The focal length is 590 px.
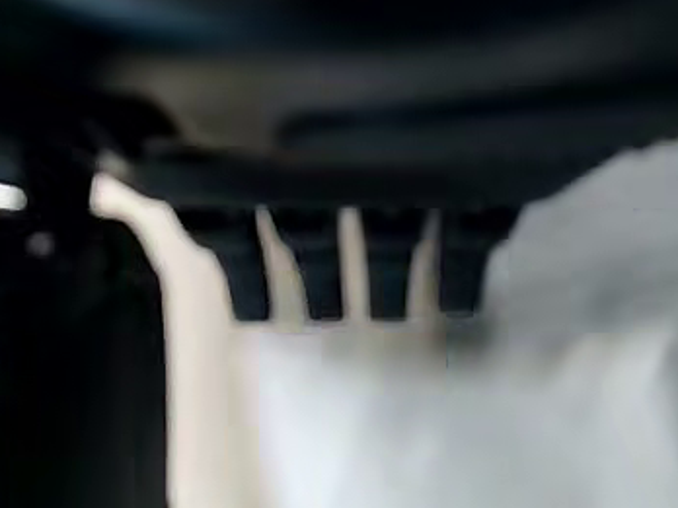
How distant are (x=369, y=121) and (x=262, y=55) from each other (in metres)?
0.013

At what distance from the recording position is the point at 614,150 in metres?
0.069

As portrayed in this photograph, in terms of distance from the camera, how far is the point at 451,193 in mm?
85

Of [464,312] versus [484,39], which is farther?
[464,312]

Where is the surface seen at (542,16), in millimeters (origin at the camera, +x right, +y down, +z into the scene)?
(17, -20, 50)

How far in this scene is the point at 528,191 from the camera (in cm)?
8.5

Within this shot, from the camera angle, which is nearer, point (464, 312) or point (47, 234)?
point (47, 234)

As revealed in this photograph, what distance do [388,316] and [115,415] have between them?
2.92 inches

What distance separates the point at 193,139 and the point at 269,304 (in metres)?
0.069

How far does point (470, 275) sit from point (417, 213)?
27mm

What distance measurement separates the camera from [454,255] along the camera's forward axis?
126 mm

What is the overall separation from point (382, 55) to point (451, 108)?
1.0 centimetres

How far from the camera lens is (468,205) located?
0.092m

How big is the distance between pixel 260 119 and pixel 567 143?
0.111 feet

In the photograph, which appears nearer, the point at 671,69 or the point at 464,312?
the point at 671,69

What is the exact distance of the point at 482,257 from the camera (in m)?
0.128

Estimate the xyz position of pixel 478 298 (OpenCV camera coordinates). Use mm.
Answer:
(34, 11, 140)

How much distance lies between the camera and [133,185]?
0.084 metres

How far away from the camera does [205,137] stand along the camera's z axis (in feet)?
0.221

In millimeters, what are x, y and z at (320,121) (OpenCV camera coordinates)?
(-2, -13, 62)

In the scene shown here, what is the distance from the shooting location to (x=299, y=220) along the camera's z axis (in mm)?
110
